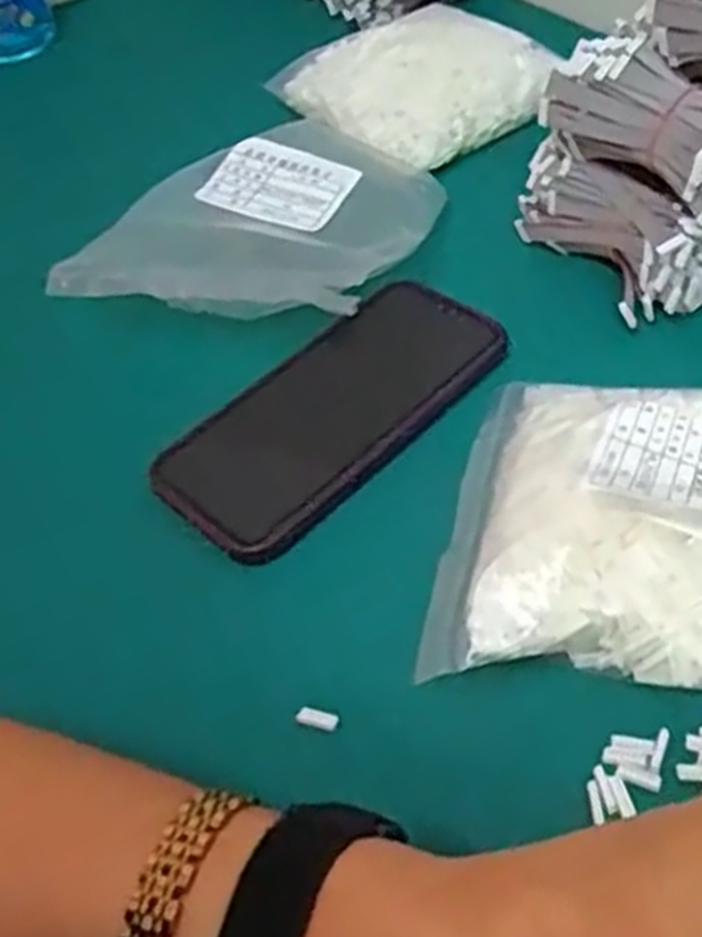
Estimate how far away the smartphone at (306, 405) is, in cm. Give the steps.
Edge pixels: (195, 529), (457, 301)
Real span across the view ≈ 15.5 cm
Span in pixels = √((457 − 195)² + (529 − 301)²) = 347 px
Focal length ≈ 1010 px
Distance from the camera = focal length × real span ÷ span in pixels = 1010 × 15.5 ÷ 347 = 45.1 cm
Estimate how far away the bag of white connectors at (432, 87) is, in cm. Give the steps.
Edge pixels: (267, 87), (559, 57)
Real span across the view ≈ 18.4 cm
Span in pixels = √((559 − 267)² + (87 − 57)²) = 294 px
Distance from the camera = focal length × real span ÷ span in pixels = 1010 × 18.4 ÷ 294 = 63.2 cm
